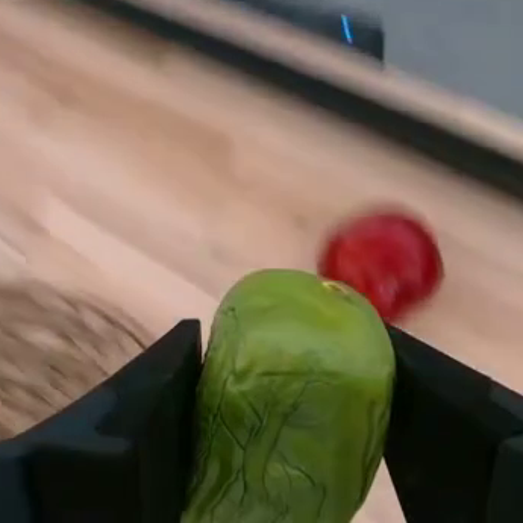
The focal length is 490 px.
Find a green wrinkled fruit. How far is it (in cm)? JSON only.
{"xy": [290, 394], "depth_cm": 7.5}
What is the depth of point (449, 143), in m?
0.289
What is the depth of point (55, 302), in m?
0.350
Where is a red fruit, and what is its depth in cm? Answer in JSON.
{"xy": [379, 263], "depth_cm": 24.3}
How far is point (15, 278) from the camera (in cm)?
37.4
